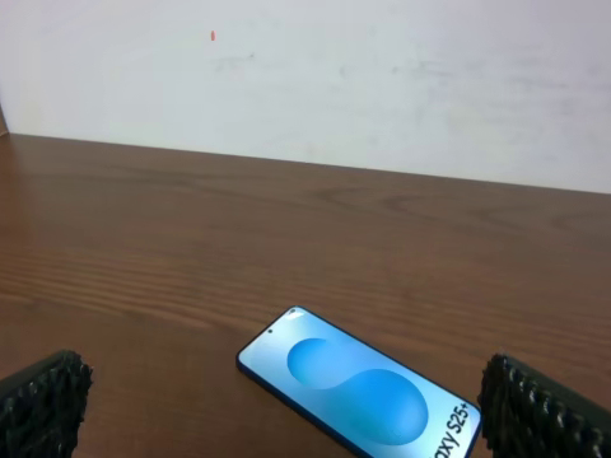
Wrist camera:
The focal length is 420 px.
Question: How much do the fingers need to go left or right to get in line with the phone?
Answer: right 6.1 centimetres

Question: Going by the picture from the wrist, should the gripper shift up or shift down to point at the phone?
Answer: down

Question: If the hand keeps moving straight where it points, how far until the fingertips are level with the phone?
Answer: ~11.6 centimetres

